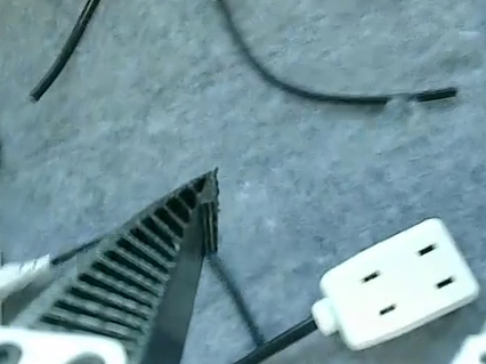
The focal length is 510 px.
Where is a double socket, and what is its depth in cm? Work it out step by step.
Position in the image: (401, 281)
Opposite edges: (318, 325), (461, 254)
Size in the image = √((461 - 318)² + (325 - 254)²) = 160 px
True size ≈ 5.9 cm
Distance from the camera = focal length × true size / size in the image = 510 × 5.9 / 160 = 18.8 cm
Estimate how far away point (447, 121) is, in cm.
22.2
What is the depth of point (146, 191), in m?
0.264
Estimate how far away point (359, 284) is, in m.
0.193
